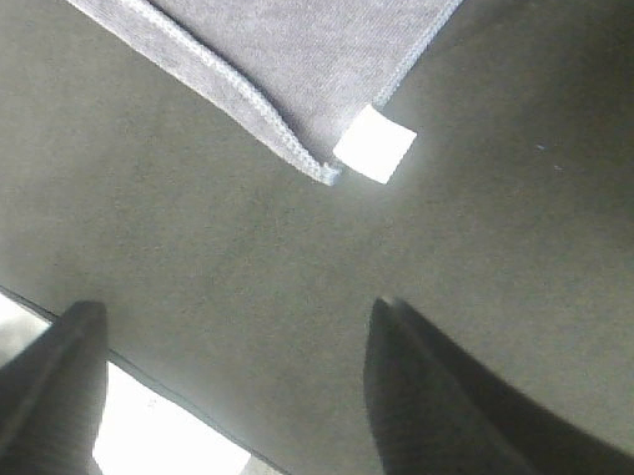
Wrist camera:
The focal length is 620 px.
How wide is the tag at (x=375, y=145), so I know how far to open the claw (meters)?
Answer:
~0.026 meters.
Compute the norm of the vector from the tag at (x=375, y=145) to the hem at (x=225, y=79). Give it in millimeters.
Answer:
~71 millimeters.
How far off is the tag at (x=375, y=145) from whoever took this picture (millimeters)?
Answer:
~267 millimeters.
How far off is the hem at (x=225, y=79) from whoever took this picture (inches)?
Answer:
~10.8 inches.
